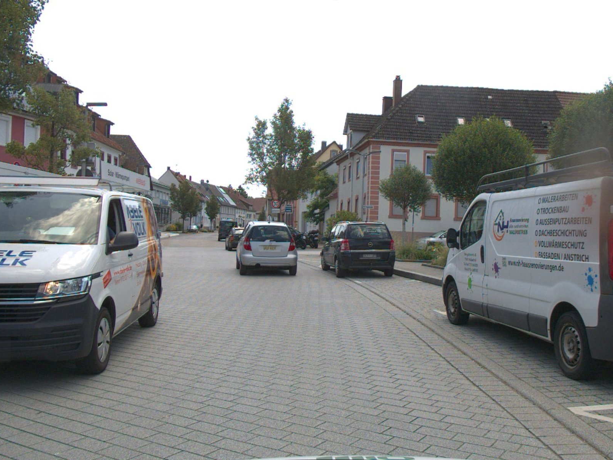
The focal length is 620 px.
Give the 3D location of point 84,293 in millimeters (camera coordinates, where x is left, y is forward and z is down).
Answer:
(2260, 6401, 613)

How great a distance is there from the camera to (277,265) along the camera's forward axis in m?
18.4

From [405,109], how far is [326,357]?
3880 centimetres

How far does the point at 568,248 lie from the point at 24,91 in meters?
9.46

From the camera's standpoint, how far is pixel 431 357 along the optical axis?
7337mm

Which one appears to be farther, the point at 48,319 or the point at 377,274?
the point at 377,274

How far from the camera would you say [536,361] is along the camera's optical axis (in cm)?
684

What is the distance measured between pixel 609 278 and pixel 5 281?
5.57 m

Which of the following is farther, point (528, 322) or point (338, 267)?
point (338, 267)

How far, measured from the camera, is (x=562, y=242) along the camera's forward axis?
248 inches

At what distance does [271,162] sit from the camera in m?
42.7

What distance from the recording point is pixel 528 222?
7.13 m

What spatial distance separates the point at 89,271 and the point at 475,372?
4.17m

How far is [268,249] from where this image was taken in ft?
60.6

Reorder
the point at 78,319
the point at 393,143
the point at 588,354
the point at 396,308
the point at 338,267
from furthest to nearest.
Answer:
the point at 393,143
the point at 338,267
the point at 396,308
the point at 78,319
the point at 588,354

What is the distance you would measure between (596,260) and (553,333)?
1085mm

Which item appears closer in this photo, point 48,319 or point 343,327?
point 48,319

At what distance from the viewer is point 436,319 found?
986 cm

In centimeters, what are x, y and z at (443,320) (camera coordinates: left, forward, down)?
(-221, 988, 138)

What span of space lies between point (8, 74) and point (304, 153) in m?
33.9

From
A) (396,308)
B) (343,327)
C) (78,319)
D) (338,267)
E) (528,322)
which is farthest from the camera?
(338,267)

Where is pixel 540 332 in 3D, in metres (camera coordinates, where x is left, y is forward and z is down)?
(-2.64, 6.88, 1.10)

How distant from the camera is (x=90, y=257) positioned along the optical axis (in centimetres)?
660
